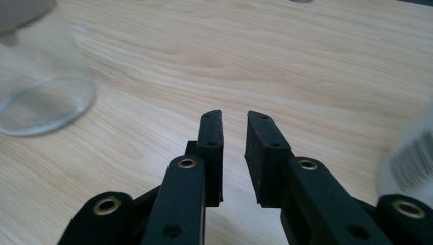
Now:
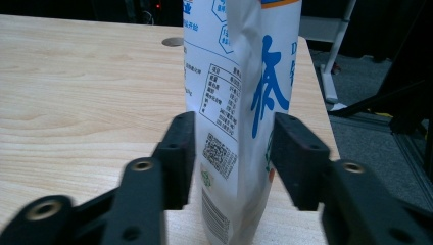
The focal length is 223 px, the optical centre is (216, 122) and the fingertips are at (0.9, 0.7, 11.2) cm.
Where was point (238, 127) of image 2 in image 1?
out of view
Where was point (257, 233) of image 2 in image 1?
out of view
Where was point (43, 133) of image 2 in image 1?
[190, 70]
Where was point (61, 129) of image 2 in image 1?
[207, 69]
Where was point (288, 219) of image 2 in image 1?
out of view
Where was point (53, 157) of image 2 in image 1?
[208, 97]
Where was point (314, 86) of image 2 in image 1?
out of view
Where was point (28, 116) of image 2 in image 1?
[170, 51]
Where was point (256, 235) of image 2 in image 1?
out of view
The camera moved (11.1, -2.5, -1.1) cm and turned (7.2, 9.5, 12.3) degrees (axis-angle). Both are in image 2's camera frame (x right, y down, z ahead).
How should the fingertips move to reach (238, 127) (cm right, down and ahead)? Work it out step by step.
Match in image 1: out of view, so can't triangulate
Depth ~ 8.2 cm
Right of the camera = (x - centre x) * depth / focal length = (238 - 216) * 8.2 / 223 = 0.8 cm
Down from the camera = (y - centre y) * depth / focal length = (127 - 122) * 8.2 / 223 = 0.2 cm
From the fingertips = (right, down, depth) - fingertips = (0.8, 0.2, 8.2) - (0.9, 0.7, 11.2) = (-0.1, -0.5, -3.0) cm
Between the fingers? maybe
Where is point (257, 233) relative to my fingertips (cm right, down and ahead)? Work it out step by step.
Match in image 1: out of view, so can't triangulate
Depth ~ 15.5 cm
Right of the camera = (x - centre x) * depth / focal length = (257 - 216) * 15.5 / 223 = 2.8 cm
Down from the camera = (y - centre y) * depth / focal length = (233 - 122) * 15.5 / 223 = 7.7 cm
From the fingertips = (right, down, depth) - fingertips = (2.8, 7.7, 15.5) - (0.9, 0.7, 11.2) = (1.9, 7.0, 4.3) cm
Between the fingers? no
